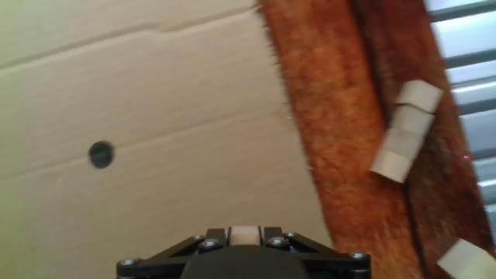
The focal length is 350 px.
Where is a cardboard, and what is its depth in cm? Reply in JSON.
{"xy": [171, 93], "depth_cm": 28.1}
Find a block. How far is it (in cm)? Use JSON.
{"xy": [421, 95], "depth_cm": 26.9}
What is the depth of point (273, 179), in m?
0.283
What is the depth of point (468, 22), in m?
0.289
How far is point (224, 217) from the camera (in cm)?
28.2
